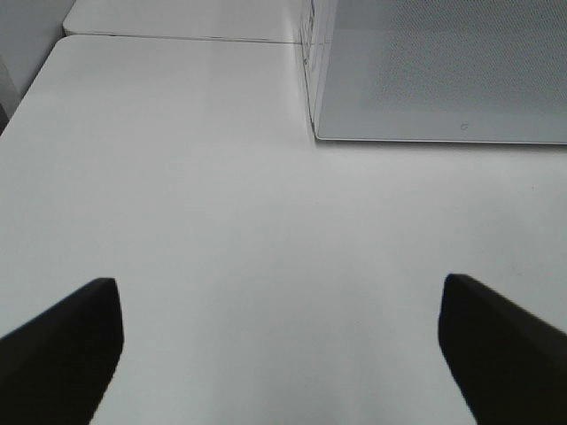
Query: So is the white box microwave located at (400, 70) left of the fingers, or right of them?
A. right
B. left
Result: A
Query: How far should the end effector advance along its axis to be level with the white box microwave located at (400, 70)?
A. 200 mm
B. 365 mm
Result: B
